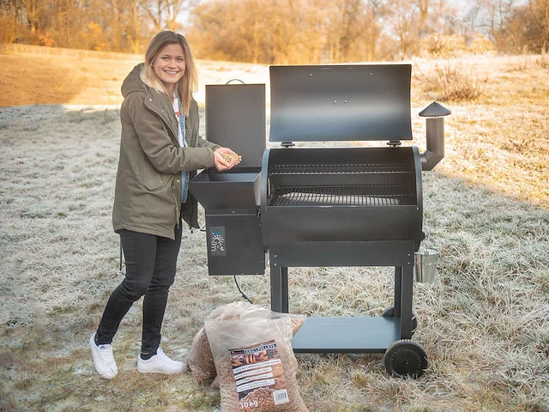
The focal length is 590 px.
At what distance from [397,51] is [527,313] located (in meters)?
3.73

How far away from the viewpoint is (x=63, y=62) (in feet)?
17.7

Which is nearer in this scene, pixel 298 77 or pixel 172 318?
pixel 298 77

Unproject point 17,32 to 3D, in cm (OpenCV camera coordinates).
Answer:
(-206, -139, 475)

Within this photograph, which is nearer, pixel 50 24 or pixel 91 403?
pixel 91 403

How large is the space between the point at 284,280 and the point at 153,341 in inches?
29.9

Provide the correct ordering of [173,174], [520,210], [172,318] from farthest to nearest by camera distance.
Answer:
1. [520,210]
2. [172,318]
3. [173,174]

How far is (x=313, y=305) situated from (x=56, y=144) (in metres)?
3.33

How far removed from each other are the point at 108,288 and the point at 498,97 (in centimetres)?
423

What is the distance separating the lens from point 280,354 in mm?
2629

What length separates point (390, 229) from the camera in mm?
2715

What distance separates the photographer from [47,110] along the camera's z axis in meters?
5.26

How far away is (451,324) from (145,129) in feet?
6.69

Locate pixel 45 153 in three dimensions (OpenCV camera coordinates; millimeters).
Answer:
(-2139, -494, 5543)

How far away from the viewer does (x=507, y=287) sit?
3709mm

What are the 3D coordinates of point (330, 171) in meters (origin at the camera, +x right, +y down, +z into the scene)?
(0.28, -0.17, 2.98)

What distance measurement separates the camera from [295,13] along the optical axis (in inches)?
255

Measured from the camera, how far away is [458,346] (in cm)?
312

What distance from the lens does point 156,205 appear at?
2.64 metres

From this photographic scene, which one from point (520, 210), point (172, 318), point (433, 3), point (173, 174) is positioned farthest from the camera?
point (433, 3)

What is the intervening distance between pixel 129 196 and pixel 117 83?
405cm

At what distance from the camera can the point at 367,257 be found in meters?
2.77

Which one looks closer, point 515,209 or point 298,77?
point 298,77
